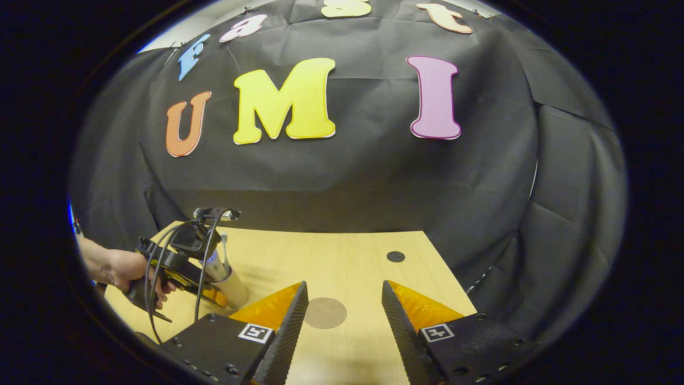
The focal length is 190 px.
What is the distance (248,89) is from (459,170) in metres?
0.782

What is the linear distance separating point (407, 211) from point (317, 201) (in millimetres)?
305

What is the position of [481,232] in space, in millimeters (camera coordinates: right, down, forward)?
(547, 170, 571)

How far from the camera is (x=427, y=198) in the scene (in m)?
0.577

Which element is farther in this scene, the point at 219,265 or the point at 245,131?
the point at 245,131

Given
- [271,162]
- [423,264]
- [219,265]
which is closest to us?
[219,265]

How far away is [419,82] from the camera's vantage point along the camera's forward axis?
0.429m

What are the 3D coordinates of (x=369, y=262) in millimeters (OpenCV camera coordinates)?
(80, 234, 515)

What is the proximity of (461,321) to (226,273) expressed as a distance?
40.2 centimetres

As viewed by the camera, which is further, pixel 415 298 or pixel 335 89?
pixel 335 89

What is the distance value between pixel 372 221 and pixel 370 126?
0.357 m

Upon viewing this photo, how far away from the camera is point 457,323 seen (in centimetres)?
5.7

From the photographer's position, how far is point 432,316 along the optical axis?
0.249ft

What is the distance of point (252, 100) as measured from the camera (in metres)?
0.521

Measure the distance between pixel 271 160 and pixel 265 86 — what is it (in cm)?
30.3

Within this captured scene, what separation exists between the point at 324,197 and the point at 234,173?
351 millimetres

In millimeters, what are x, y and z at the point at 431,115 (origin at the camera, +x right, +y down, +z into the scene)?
(257, -259, 463)

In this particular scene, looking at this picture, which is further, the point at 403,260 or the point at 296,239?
the point at 296,239

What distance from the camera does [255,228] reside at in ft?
2.276

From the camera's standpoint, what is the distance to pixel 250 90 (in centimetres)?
50.8

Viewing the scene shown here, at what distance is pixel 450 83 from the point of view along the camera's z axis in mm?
407

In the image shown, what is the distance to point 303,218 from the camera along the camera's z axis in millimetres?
656

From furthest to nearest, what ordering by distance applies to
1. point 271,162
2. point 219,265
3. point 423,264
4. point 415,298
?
point 271,162
point 423,264
point 219,265
point 415,298
